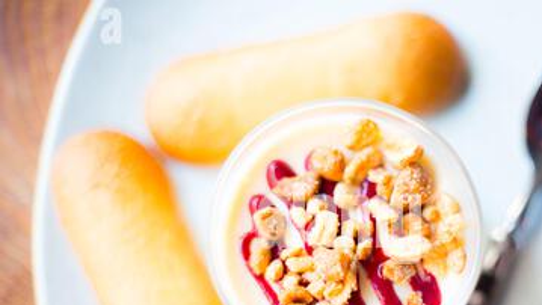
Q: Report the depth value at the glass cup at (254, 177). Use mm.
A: about 359 mm
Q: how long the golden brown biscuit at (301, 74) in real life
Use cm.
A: about 9.7 cm
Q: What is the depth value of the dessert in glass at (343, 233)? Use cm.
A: about 34.2 cm
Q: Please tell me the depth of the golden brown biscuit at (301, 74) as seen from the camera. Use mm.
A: about 373 mm
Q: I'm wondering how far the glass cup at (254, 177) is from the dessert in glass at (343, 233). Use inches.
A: about 1.4 in
